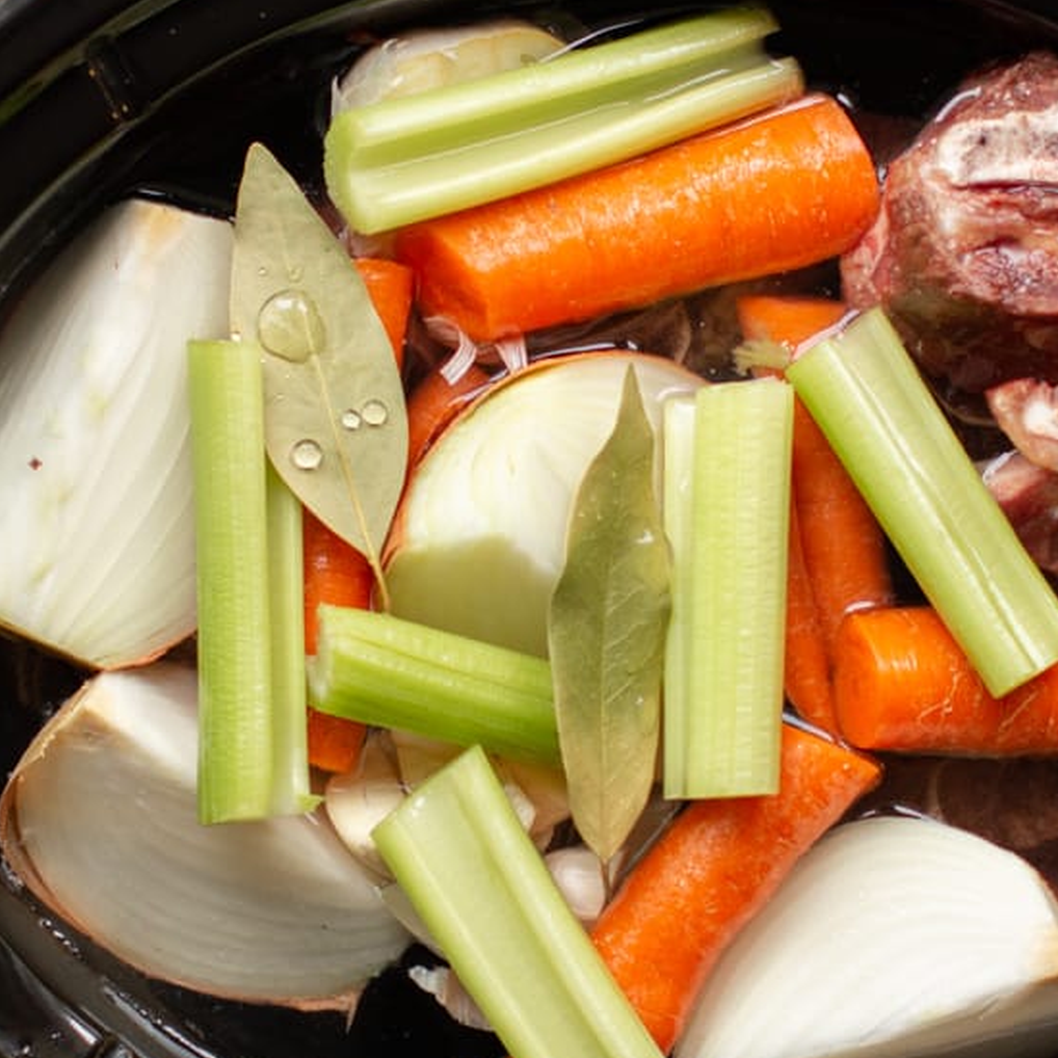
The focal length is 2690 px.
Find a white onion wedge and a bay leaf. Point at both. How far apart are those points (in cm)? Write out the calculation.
White onion wedge: pixel (81, 446), depth ≈ 46.7 cm
Bay leaf: pixel (611, 633), depth ≈ 45.5 cm
Difference in the image plane ≈ 9.7 cm
Depth difference = 46.7 - 45.5 = 1.2 cm
Straight-line distance = √(difference in the image plane² + depth difference²) = √(9.7² + 1.2²) = 9.8 cm
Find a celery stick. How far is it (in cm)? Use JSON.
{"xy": [550, 118], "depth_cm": 47.0}
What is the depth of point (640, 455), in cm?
45.2
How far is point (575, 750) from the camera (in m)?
0.46
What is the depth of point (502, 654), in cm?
46.4
